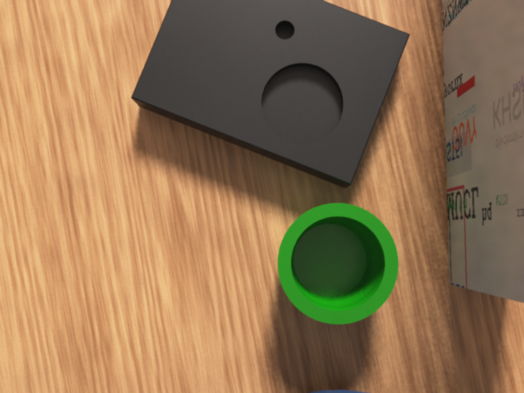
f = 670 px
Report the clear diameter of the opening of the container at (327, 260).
3.4 centimetres
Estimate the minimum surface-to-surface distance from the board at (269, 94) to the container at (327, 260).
0.9 centimetres
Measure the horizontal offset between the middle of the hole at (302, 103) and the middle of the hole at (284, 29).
3.0 centimetres
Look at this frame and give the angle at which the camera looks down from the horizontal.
87 deg
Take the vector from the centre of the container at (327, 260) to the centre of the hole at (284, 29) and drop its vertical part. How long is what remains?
9.2 centimetres
